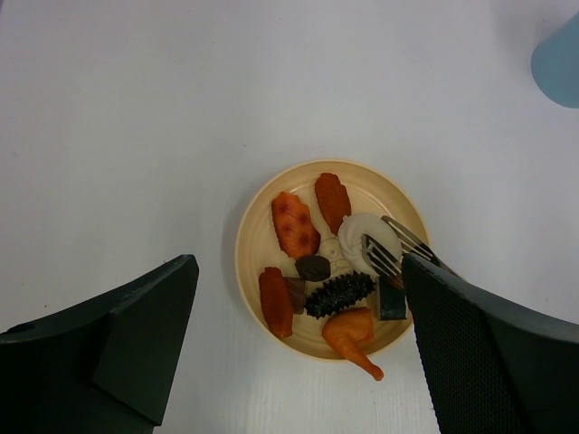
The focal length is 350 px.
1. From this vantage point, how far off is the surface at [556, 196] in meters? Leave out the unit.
0.426
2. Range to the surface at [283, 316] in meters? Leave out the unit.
0.319
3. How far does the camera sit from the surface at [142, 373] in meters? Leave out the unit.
0.103
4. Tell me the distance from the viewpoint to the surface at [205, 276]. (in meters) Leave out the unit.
0.349
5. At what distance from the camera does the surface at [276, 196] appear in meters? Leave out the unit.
0.362
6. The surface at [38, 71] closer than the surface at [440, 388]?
No
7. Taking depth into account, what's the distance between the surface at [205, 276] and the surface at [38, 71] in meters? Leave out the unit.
0.280
